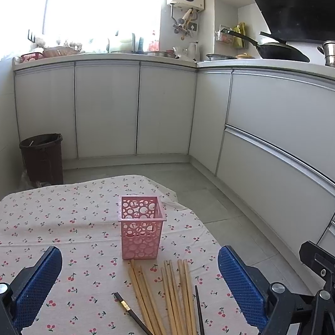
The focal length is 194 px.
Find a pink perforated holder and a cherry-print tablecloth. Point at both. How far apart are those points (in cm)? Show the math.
Pink perforated holder: pixel (141, 226), depth: about 31.6 cm
Cherry-print tablecloth: pixel (31, 228), depth: about 40.4 cm
Offset in the image plane: about 26.3 cm
Depth offset = 40.4 - 31.6 = 8.8 cm
Total distance = sqrt(offset in the image plane^2 + depth offset^2) = sqrt(26.3^2 + 8.8^2) = 27.7 cm
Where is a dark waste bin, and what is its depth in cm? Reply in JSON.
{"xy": [43, 158], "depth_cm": 91.3}
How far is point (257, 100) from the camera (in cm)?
67.9
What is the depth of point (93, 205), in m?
0.49
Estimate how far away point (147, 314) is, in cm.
25.8
